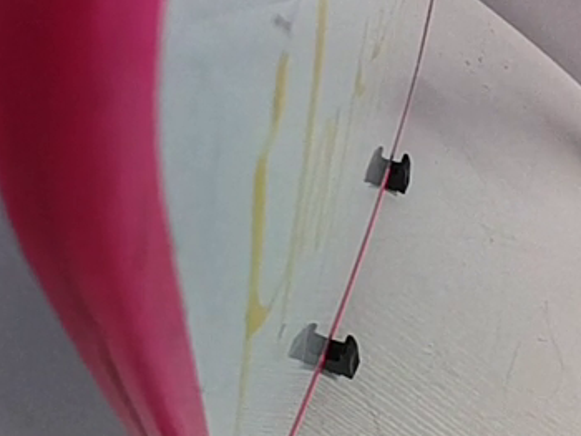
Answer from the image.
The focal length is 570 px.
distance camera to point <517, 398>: 0.380 m.
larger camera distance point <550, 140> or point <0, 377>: Point <550, 140>.
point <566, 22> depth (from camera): 0.666 m.
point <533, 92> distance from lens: 0.603 m.
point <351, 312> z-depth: 0.358 m.
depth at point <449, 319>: 0.388 m.
